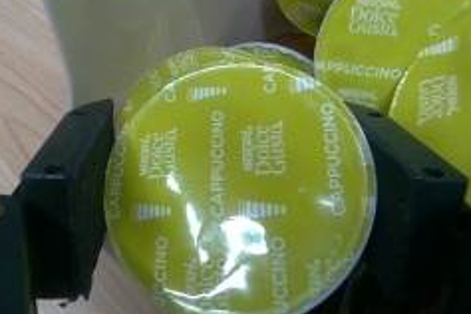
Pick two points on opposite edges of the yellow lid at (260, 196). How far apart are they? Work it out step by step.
True span ≈ 5.0 cm
Edge pixels: (106, 196), (372, 196)
Apparent span = 372 − 106 = 266 px
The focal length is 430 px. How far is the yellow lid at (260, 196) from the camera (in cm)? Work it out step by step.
Depth = focal length × true span ÷ apparent span = 430 × 5.0 ÷ 266 = 8.1 cm
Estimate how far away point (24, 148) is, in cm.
17.6
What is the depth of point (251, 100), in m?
0.08
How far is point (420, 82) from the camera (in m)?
0.09
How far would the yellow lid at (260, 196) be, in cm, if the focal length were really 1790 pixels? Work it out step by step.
Depth = focal length × true span ÷ apparent span = 1790 × 5.0 ÷ 266 = 33.6 cm
